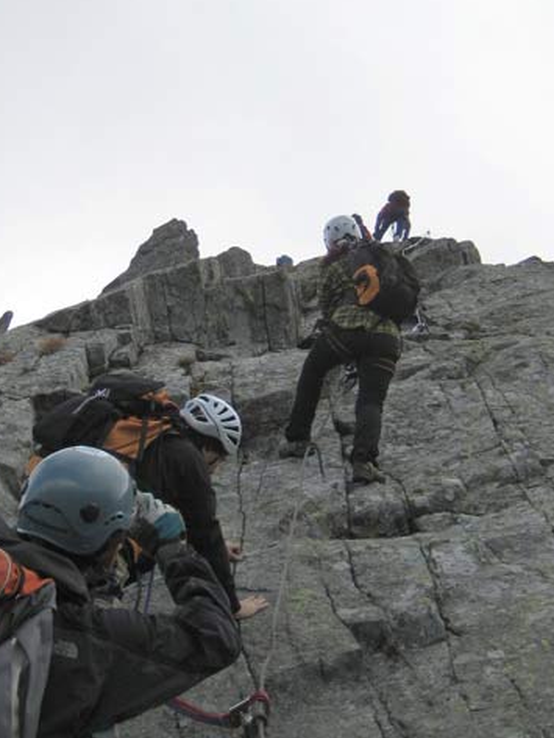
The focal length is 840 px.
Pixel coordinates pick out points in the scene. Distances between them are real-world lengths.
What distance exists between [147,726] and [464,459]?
6199 millimetres

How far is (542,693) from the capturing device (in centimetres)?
716

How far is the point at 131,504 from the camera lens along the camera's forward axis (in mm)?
4682

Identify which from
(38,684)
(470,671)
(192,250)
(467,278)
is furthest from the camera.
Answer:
(192,250)

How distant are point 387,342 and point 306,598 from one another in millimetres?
4534

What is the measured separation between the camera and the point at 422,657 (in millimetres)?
8039

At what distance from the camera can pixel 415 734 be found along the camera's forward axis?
23.0 ft

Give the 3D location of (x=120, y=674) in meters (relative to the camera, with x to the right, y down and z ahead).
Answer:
(-0.77, 1.50, 4.21)

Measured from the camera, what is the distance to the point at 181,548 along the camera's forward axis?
532cm

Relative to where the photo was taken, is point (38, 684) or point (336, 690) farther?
point (336, 690)

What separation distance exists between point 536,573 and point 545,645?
131cm

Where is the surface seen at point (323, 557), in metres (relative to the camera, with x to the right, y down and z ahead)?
(0.53, 2.13, 9.68)

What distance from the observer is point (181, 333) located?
68.9 ft

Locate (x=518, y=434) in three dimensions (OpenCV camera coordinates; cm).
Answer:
(352, 94, 1238)

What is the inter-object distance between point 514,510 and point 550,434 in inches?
87.5

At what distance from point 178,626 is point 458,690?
3886mm

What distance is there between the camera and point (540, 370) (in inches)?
562

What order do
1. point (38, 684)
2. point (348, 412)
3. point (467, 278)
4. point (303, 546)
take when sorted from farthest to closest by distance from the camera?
point (467, 278), point (348, 412), point (303, 546), point (38, 684)

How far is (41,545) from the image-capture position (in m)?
4.55

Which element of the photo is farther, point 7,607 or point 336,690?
point 336,690

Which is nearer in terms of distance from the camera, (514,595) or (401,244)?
(514,595)

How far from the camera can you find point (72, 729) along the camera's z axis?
403 centimetres

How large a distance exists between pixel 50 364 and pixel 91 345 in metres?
1.70
